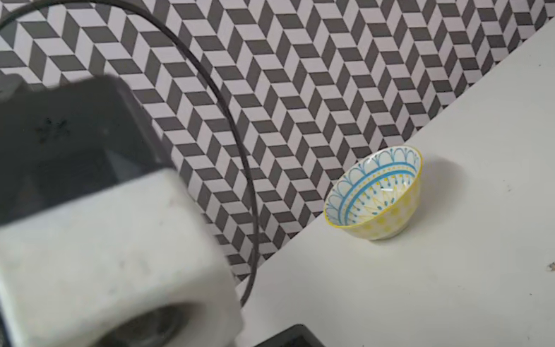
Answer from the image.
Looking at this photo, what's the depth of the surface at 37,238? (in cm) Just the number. 6.6
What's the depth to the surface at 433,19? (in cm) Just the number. 68.4
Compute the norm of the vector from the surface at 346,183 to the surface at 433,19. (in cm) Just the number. 25.8
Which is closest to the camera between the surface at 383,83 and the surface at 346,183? surface at 346,183
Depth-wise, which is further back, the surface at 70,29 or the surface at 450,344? surface at 70,29
